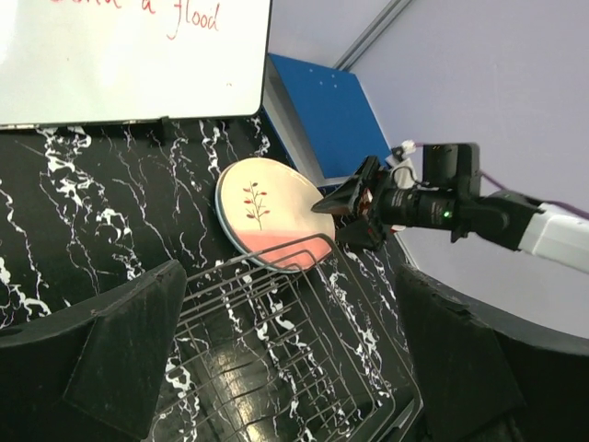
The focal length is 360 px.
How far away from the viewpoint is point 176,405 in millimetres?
378

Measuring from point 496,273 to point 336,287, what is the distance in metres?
0.406

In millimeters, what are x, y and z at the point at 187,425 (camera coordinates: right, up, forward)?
(-114, -212, 375)

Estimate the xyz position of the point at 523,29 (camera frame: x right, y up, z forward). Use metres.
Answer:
(0.433, 0.372, 0.675)

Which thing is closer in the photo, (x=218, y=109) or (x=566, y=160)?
(x=218, y=109)

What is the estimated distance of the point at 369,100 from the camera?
3.001 feet

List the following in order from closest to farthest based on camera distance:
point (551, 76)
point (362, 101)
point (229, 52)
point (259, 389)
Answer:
point (259, 389) → point (229, 52) → point (551, 76) → point (362, 101)

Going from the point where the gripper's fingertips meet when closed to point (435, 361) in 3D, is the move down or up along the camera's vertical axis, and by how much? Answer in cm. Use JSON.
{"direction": "down", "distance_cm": 2.2}

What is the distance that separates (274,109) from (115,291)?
69.0 centimetres

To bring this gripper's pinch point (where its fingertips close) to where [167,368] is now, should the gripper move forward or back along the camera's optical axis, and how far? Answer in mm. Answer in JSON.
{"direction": "forward", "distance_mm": 241}

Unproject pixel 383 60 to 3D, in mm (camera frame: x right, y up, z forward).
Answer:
(214, 400, 871)

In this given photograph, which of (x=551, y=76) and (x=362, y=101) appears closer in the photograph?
(x=551, y=76)

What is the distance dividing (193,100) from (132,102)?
93 millimetres

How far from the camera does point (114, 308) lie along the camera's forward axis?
0.091 metres

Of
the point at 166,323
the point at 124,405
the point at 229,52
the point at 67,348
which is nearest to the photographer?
the point at 67,348

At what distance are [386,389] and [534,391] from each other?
569mm

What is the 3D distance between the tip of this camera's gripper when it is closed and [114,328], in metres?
0.075

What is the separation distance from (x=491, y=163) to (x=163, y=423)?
29.55 inches

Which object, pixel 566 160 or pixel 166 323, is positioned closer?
pixel 166 323

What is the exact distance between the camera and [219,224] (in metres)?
0.528

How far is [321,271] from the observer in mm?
609

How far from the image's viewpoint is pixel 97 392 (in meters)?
0.081

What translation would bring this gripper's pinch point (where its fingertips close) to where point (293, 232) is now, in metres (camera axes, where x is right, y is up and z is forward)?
(-0.002, 0.006, 0.437)

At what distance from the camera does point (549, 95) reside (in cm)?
66.6

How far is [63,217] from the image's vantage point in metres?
0.400

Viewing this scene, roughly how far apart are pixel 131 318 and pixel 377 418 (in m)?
0.538

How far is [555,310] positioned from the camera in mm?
719
